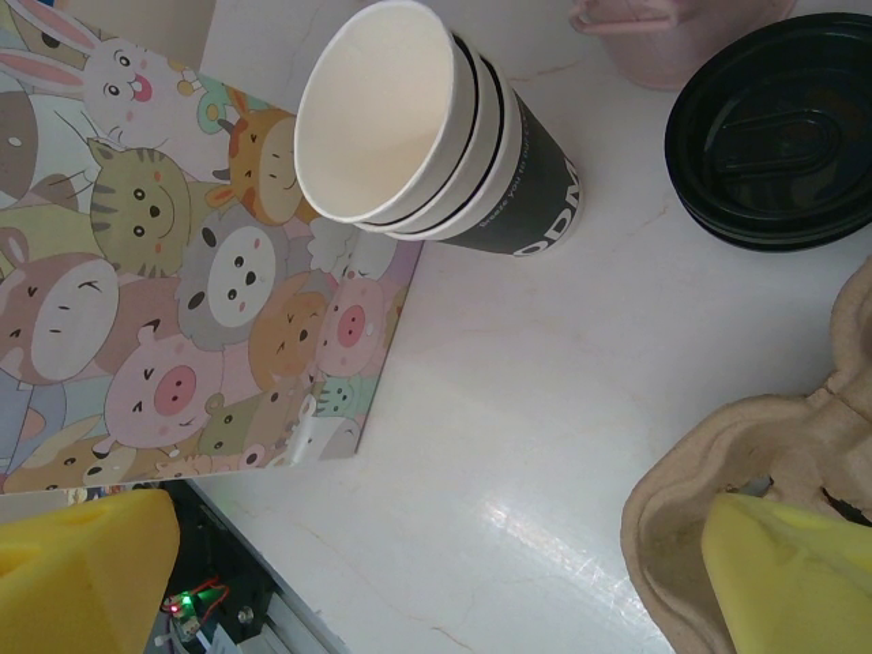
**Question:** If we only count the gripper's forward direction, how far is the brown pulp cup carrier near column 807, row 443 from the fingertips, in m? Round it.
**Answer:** 0.09

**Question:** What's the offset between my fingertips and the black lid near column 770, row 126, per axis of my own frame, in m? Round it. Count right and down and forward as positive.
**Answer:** [+0.14, -0.05, +0.17]

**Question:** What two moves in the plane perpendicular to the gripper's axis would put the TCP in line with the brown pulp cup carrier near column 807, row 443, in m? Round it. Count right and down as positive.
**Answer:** [+0.14, +0.06]

